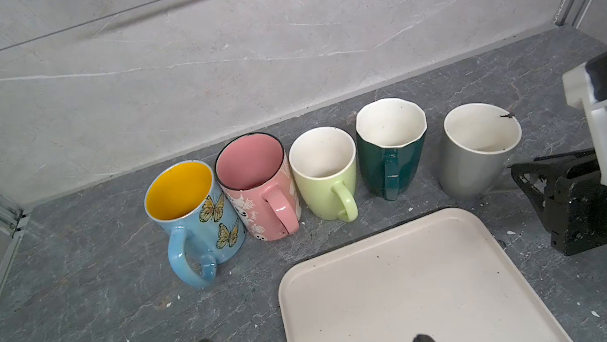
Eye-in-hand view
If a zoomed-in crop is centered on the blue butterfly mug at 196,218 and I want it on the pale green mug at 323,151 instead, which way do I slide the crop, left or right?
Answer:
right
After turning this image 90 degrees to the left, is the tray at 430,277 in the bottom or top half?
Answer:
top
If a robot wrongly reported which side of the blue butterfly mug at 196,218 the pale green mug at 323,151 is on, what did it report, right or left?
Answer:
left
